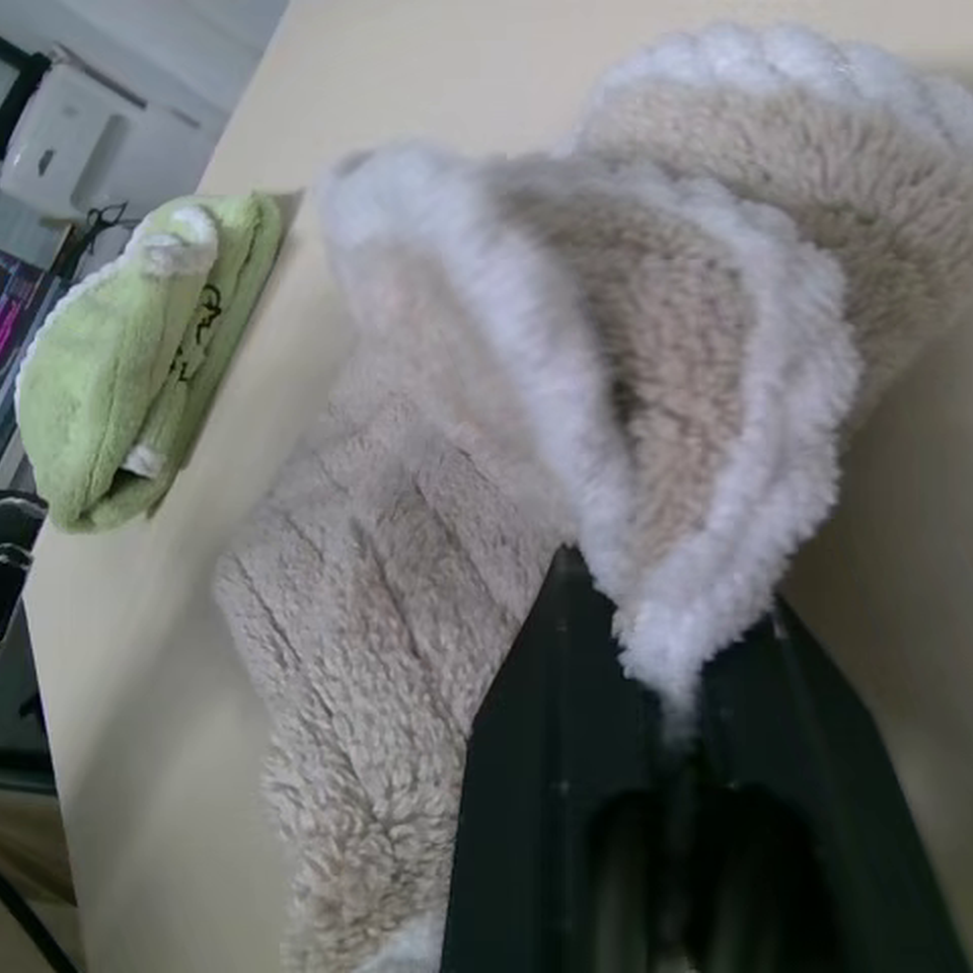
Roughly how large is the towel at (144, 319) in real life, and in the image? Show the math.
Physical size ≈ 15.5 cm
Edge pixels: (55, 517), (200, 198)
Size in pixels = √((200 − 55)² + (517 − 198)²) = 350 px
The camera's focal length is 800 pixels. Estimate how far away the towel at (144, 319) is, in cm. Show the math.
Depth = focal length × physical size / size in pixels = 800 × 15.5 / 350 = 35.4 cm
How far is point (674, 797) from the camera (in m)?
0.061
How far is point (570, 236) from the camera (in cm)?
7.2
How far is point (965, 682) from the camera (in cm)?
8.7
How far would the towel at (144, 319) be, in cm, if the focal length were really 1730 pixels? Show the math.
Depth = focal length × physical size / size in pixels = 1730 × 15.5 / 350 = 76.6 cm
